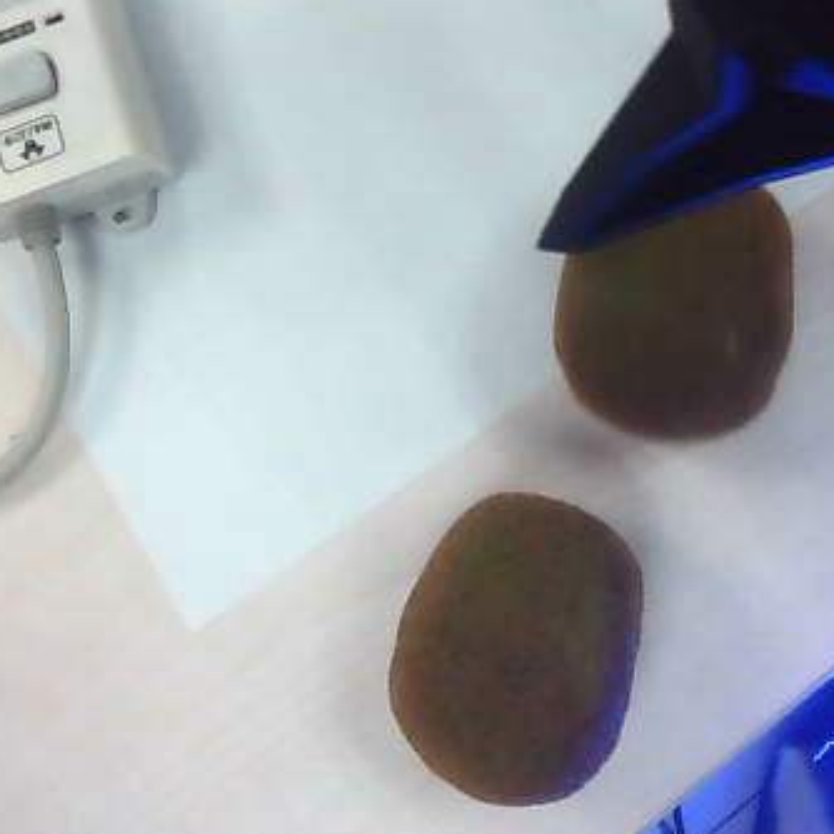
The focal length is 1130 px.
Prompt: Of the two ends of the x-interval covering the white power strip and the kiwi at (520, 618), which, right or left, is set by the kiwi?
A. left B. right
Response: B.

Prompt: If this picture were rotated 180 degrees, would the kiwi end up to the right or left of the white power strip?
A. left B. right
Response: A.

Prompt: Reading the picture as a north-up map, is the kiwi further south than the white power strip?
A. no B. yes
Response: B.

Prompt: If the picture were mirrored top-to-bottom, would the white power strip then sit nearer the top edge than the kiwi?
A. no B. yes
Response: A.

